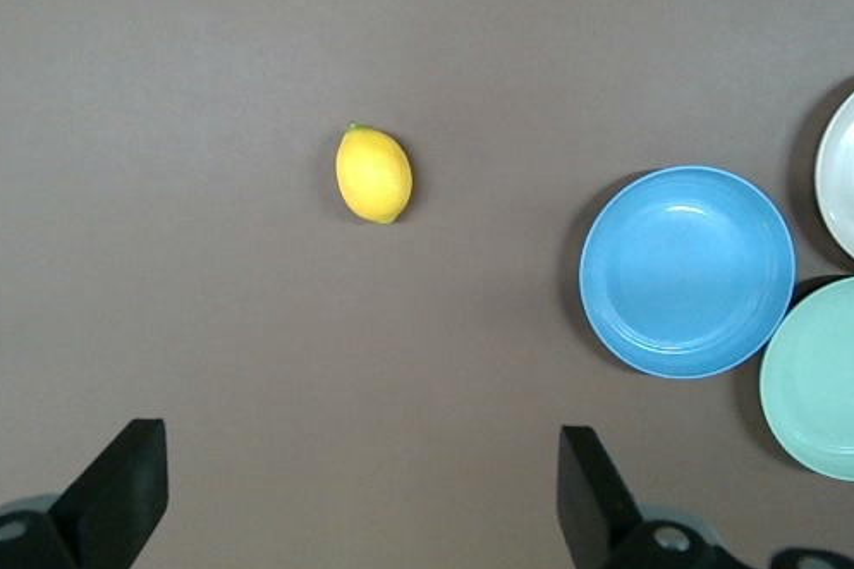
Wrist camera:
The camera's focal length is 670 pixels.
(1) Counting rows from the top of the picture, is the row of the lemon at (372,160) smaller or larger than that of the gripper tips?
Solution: smaller
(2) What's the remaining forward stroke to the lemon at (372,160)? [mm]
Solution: 416
